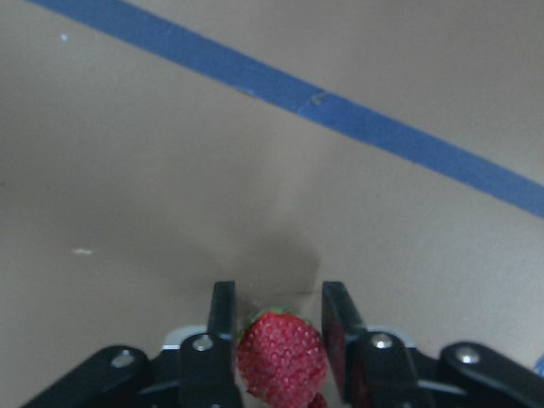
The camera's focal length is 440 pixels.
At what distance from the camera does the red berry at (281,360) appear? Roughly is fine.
14 centimetres

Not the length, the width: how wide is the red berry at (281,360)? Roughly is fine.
3 centimetres

